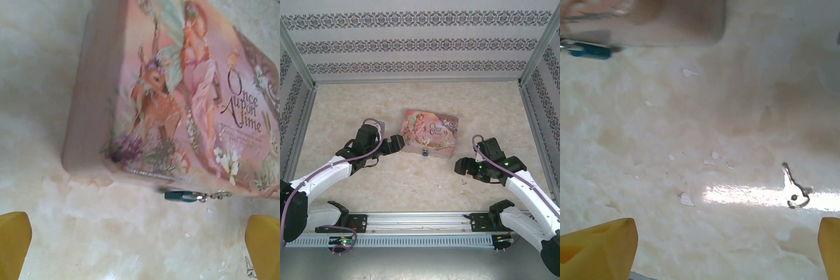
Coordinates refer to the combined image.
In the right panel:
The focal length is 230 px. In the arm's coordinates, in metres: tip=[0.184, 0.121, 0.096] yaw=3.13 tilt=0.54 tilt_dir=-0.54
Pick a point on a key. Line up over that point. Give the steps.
Key: pixel (791, 188)
Spot straight below the gripper: (781, 170)
Error right in the image ~ 0.007 m
Error up in the image ~ -0.012 m
Image right, in the arm's axes = (cos(yaw), sin(yaw)) = (cos(3.13), sin(3.13)) = (-1.000, 0.012)
Image up, in the arm's axes = (-sin(yaw), cos(yaw)) = (-0.012, -1.000)
Move = error right * image right + error up * image up = 0.007 * (-1.000, 0.012) + (-0.012) * (-0.012, -1.000) = (-0.007, 0.012) m
New position = tip + move = (0.184, 0.121) + (-0.007, 0.012) = (0.177, 0.133) m
Length of the move = sqrt((-0.007)**2 + 0.012**2) = 0.014 m
Lined up before the move (within 0.02 m)? 0.014 < 0.02, so yes
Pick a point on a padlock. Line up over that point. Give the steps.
Padlock: pixel (583, 50)
Spot straight below the gripper: (781, 170)
Error right in the image ~ -0.158 m
Error up in the image ~ 0.092 m
Image right, in the arm's axes = (cos(yaw), sin(yaw)) = (cos(3.13), sin(3.13)) = (-1.000, 0.012)
Image up, in the arm's axes = (-sin(yaw), cos(yaw)) = (-0.012, -1.000)
Move = error right * image right + error up * image up = -0.158 * (-1.000, 0.012) + 0.092 * (-0.012, -1.000) = (0.157, -0.094) m
New position = tip + move = (0.184, 0.121) + (0.157, -0.094) = (0.341, 0.027) m
Length of the move = sqrt(0.157**2 + (-0.094)**2) = 0.183 m
Lined up before the move (within 0.02 m)? 0.183 >= 0.02, so no
